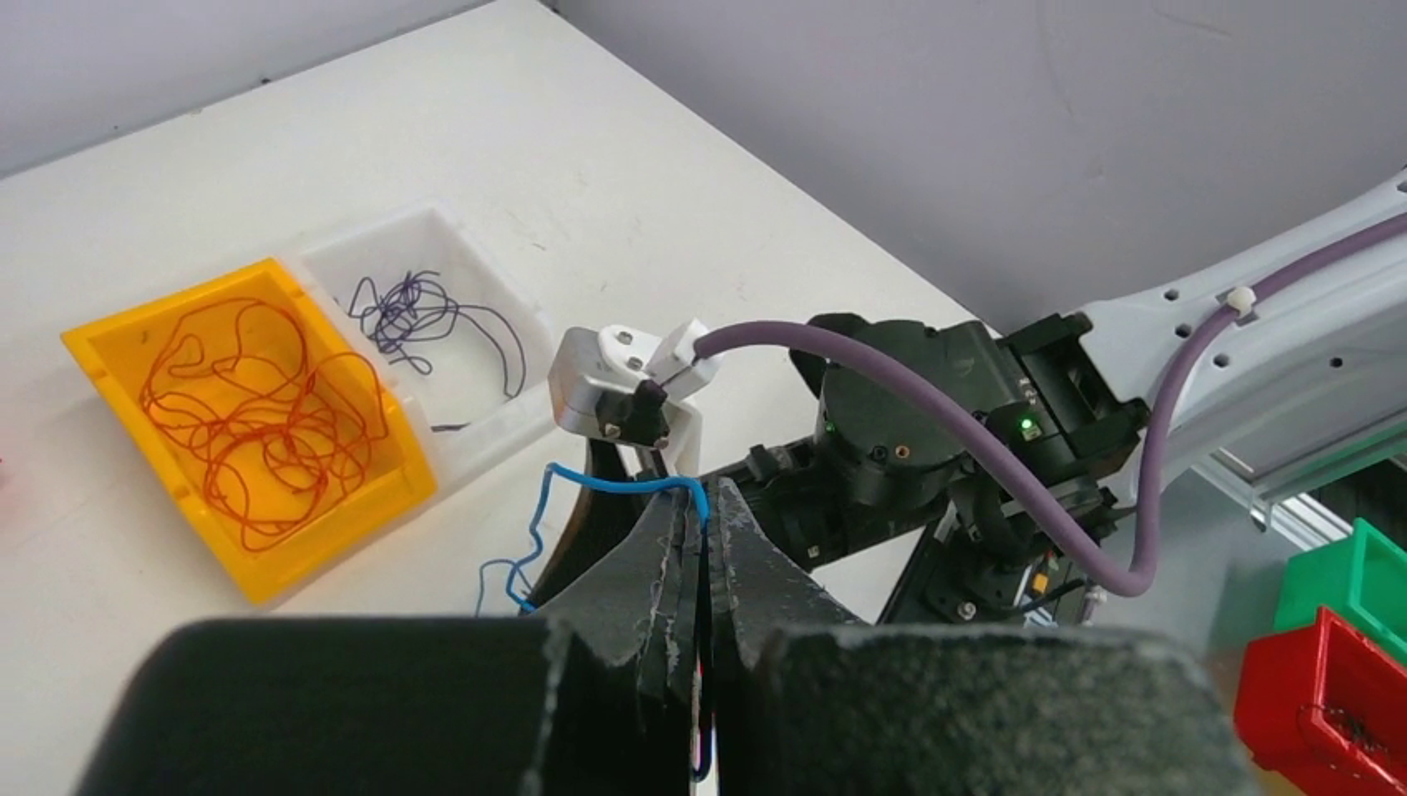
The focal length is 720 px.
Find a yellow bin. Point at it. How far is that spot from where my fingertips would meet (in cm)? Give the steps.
Where the fingertips would meet: pixel (700, 494), depth ≈ 14.9 cm
Yellow bin: pixel (183, 330), depth ≈ 43.7 cm
Ahead = object depth − fingertip depth = 43.7 − 14.9 = 28.8 cm
Right of the fingertips ≈ -32.2 cm
Down from the fingertips ≈ -6.5 cm
Distance = √(ahead² + right² + down²) = √(28.8² + (-32.2)² + (-6.5)²) = 43.7 cm
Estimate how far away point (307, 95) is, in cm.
65.1
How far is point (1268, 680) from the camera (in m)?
0.578
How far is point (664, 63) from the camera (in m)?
0.853
